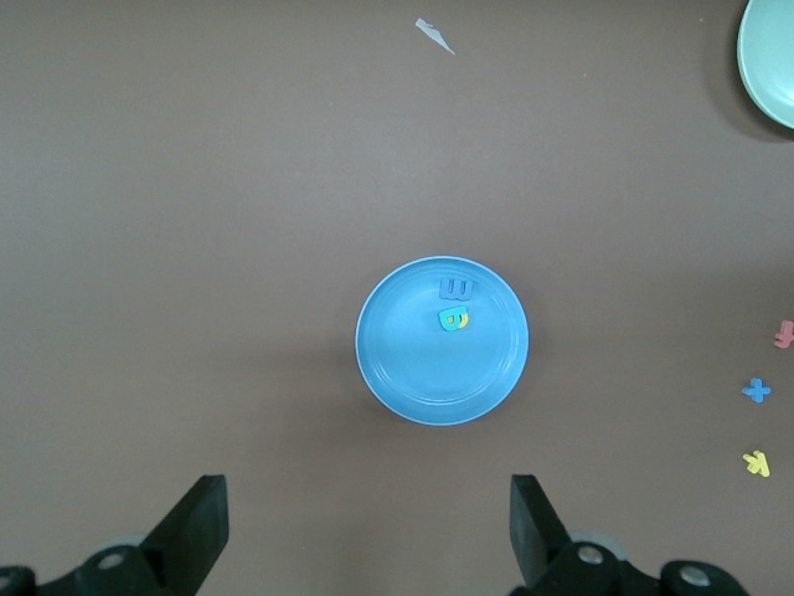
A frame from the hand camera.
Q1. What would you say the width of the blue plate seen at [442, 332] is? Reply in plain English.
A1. That'd be about 19.8 cm.

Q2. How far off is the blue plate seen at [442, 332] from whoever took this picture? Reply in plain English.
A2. 56.7 cm from the camera.

